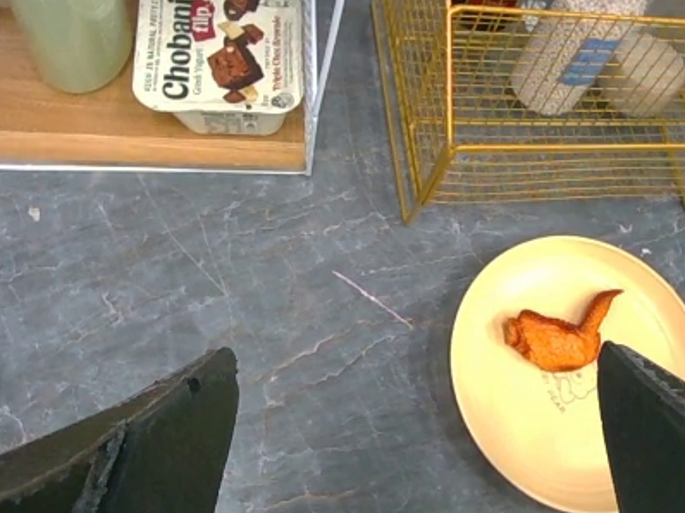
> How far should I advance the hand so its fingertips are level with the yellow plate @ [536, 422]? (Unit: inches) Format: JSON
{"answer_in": 5.7}
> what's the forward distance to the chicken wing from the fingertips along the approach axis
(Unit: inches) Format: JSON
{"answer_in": 7.4}
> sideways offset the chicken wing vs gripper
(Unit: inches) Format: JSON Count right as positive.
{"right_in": 3.7}
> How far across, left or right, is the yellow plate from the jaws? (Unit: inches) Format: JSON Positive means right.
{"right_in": 3.2}
